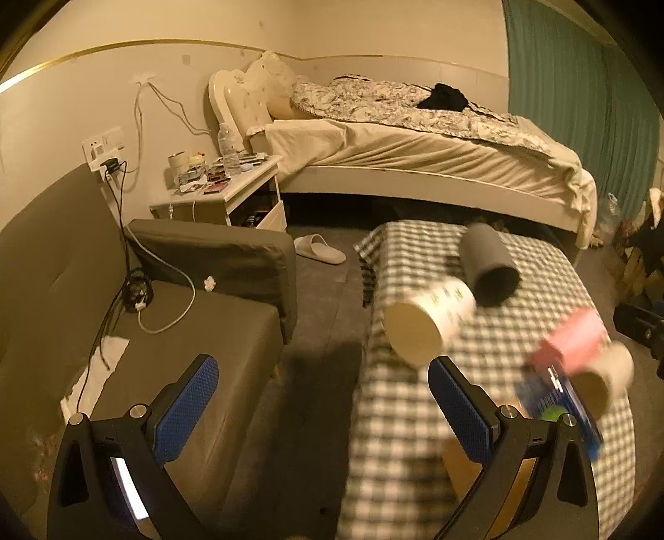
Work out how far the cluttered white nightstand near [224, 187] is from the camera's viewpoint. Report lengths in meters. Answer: 0.758 m
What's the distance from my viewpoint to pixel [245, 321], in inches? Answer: 22.0 in
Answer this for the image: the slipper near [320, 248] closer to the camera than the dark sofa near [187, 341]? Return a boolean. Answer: False
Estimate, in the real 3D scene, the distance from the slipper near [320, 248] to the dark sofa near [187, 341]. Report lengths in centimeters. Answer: 82.1 cm
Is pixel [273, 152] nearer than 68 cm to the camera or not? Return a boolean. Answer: False
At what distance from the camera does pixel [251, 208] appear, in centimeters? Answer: 121.6 cm
